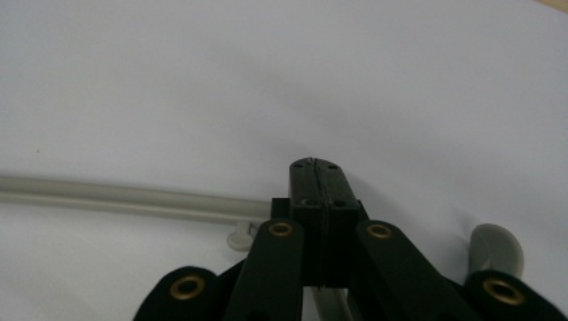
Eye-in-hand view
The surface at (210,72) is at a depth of 15.0cm.
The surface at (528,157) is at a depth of 13.5cm.
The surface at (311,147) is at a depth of 13.5cm.
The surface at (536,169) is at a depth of 13.3cm.
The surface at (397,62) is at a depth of 15.5cm.
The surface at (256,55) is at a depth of 15.5cm.
